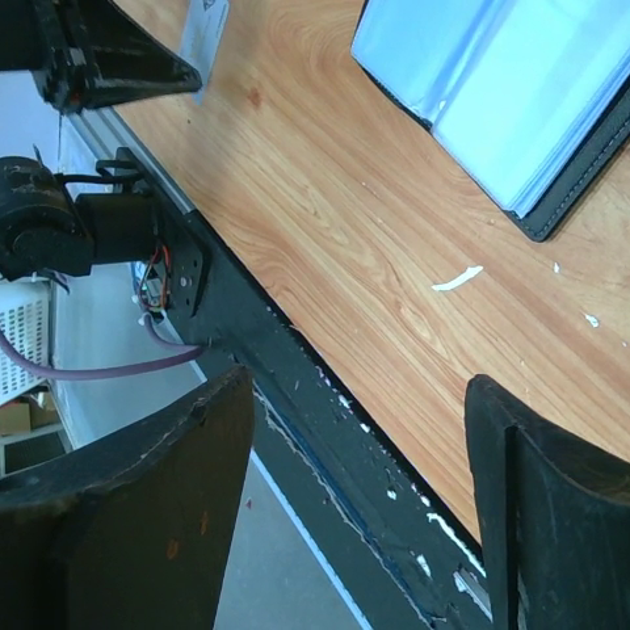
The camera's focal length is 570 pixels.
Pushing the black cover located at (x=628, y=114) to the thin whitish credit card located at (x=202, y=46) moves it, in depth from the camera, farther
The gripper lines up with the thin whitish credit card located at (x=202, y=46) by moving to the left.
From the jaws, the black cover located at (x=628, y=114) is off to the right as seen in the photo.
